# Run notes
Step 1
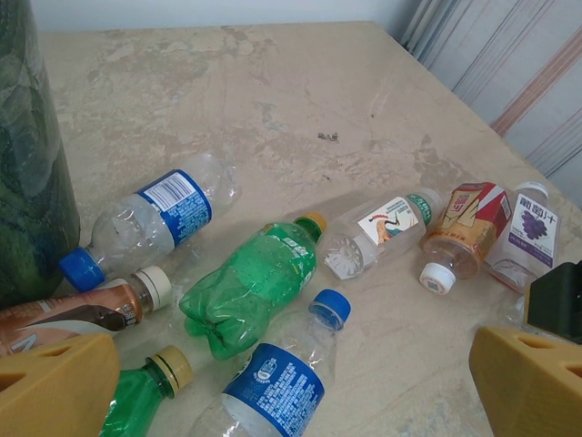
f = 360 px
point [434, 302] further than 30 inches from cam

no

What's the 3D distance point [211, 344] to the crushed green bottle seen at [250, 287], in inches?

1.8 inches

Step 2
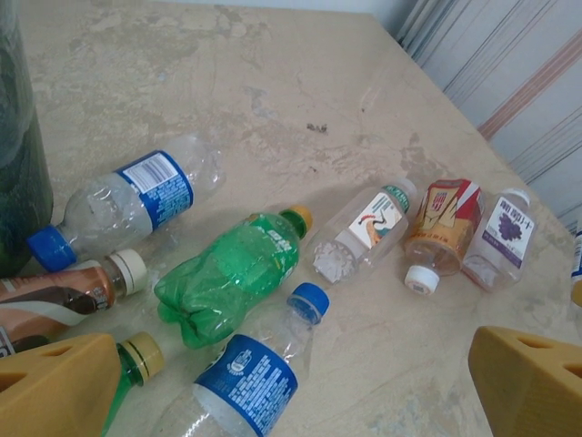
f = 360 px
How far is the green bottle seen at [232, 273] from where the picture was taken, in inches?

9.8 inches

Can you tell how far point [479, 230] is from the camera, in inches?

15.4 inches

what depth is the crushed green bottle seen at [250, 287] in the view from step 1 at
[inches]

10.0 inches

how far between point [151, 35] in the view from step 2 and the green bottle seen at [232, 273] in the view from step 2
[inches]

14.2 inches

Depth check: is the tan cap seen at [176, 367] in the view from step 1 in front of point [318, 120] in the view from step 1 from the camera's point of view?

yes

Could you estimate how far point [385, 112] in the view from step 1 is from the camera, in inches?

21.1 inches

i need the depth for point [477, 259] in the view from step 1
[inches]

13.5 inches

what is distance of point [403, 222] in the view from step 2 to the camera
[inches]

13.5 inches

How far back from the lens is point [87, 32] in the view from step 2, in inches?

16.2 inches

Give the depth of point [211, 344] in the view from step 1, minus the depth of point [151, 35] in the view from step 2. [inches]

-8.0 inches

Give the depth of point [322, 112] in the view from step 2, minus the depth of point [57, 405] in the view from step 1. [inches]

16.1 inches

